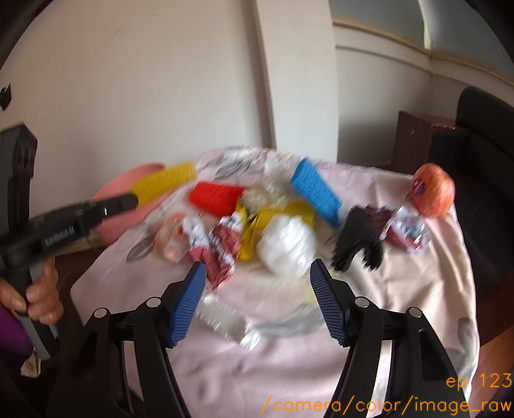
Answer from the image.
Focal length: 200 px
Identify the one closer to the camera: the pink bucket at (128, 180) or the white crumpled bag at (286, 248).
The white crumpled bag.
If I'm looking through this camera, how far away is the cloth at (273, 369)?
Approx. 5 inches.
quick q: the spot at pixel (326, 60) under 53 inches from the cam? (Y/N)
Y.
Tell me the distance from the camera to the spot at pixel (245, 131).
Approx. 31 inches.
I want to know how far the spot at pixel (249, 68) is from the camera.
Approx. 25 inches.
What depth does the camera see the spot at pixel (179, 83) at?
Approx. 24 inches.
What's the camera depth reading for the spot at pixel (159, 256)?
Approx. 10 inches.
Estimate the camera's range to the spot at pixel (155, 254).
Approx. 10 inches.
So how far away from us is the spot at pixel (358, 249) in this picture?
Approx. 6 inches.
